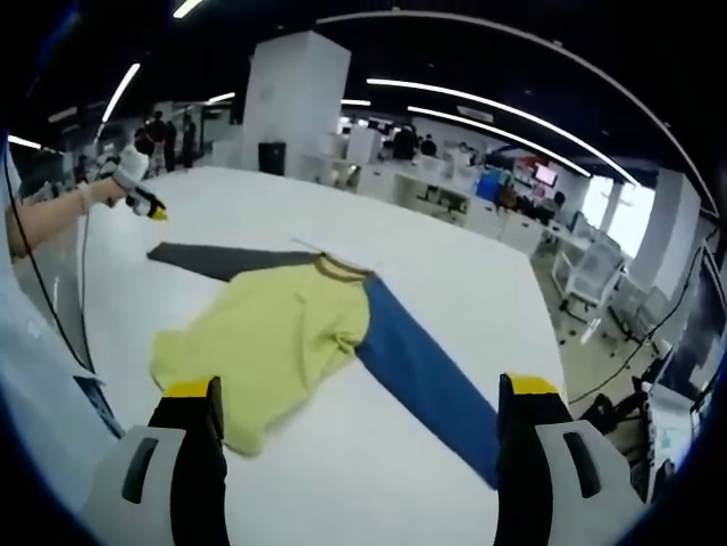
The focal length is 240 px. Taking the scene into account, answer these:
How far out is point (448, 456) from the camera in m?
0.213

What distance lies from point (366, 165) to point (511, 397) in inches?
99.56

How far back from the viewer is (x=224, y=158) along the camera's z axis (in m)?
1.796

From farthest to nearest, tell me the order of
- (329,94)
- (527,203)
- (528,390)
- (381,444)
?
1. (329,94)
2. (527,203)
3. (381,444)
4. (528,390)

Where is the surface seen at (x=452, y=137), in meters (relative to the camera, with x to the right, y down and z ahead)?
(2.314, -3.399, 4.972)

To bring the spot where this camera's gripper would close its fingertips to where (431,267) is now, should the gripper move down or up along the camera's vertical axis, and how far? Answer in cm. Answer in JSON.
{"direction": "up", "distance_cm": 7.1}

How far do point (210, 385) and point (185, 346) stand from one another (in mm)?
271

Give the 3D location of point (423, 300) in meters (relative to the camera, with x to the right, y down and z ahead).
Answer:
(0.131, 0.055, 0.482)

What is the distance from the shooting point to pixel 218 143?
1.685 m

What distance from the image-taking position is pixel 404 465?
8.00 inches

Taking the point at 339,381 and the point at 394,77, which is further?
the point at 394,77

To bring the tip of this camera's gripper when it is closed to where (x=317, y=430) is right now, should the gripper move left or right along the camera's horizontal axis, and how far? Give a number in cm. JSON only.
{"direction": "left", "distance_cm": 5.9}

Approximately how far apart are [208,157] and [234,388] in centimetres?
591.6

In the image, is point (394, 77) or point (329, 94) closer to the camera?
point (329, 94)

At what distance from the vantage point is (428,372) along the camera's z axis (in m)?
0.322

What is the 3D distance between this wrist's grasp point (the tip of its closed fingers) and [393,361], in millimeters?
221

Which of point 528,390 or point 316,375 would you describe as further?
point 316,375

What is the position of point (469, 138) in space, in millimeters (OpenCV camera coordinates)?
(2716, -3344, 4809)

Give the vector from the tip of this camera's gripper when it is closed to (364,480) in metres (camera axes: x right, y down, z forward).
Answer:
(-0.006, 0.162, 0.057)

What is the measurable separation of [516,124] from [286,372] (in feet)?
21.232

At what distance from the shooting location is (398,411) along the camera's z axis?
26.7 centimetres

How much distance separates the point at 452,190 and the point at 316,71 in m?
2.383

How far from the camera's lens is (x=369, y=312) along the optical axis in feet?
1.374

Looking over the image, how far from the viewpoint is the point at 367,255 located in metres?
0.612

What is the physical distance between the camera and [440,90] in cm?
356.6

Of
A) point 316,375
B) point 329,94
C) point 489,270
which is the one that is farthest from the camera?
point 329,94

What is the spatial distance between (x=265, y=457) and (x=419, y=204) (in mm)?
4276
